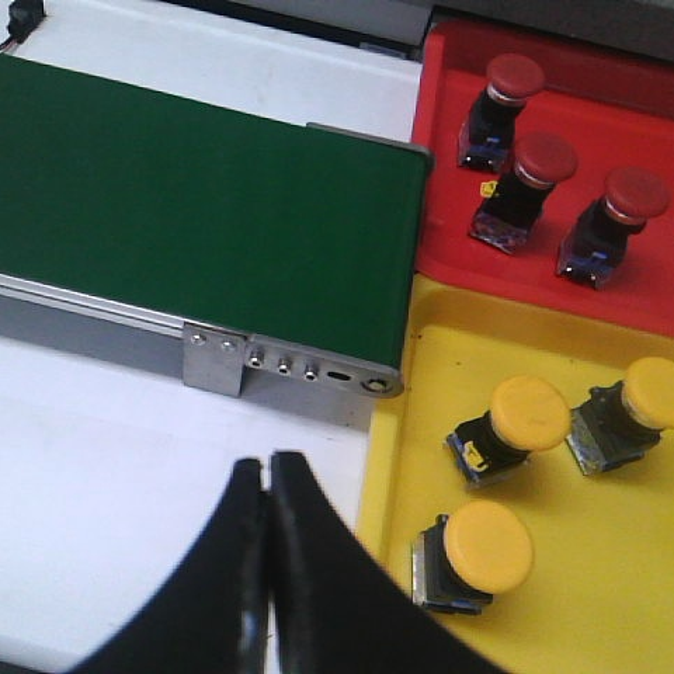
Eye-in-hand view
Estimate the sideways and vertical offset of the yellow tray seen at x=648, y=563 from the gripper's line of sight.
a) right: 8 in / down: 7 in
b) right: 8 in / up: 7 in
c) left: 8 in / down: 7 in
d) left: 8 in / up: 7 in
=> a)
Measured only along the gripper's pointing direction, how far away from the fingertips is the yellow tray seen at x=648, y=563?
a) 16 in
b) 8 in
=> b)
